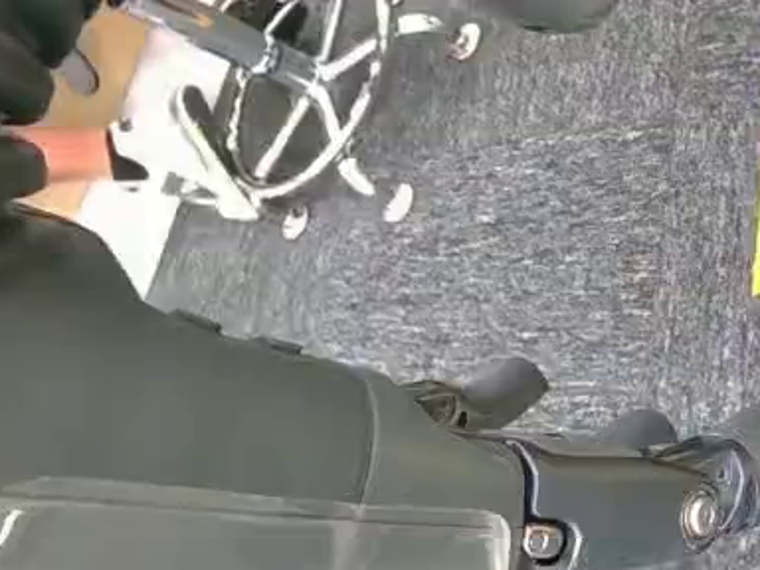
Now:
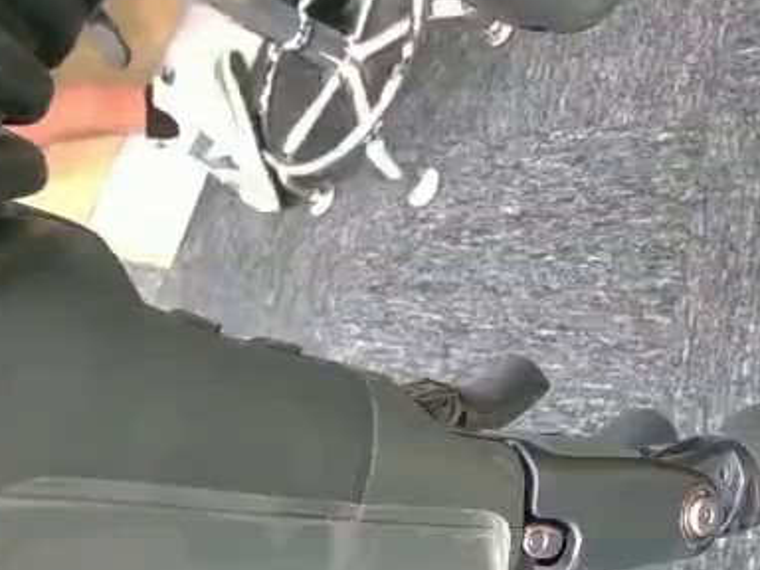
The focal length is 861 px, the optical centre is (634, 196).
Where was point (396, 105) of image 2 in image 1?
[366, 123]
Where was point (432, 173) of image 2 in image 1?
[405, 188]
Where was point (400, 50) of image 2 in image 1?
[368, 68]
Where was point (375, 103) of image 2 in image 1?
[345, 122]
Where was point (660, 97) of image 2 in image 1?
[627, 98]
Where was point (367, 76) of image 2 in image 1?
[335, 95]
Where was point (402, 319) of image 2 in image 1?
[383, 334]
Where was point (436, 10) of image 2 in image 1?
[402, 27]
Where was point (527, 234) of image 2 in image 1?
[504, 241]
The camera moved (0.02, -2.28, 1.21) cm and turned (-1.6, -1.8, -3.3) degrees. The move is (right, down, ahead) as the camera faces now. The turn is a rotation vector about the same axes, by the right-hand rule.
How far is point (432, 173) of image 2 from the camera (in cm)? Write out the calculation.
In image 1: (405, 188)
Lens distortion: small
Without the rotation = (405, 188) rotated by (1.6, 1.8, 3.3) degrees = (435, 152)
Shift in y = 152 - 173 = -21 px
Pixels from centre = 152 - 196 = -44 px
Depth = (focal length * move down - pixels from centre * move ahead) / shift = (861 * (-2.28) - (-44) * 1.21) / (-21) = (-1963.08 - (-53.24)) / (-21) = -1909.84 / (-21) = 90.9 cm
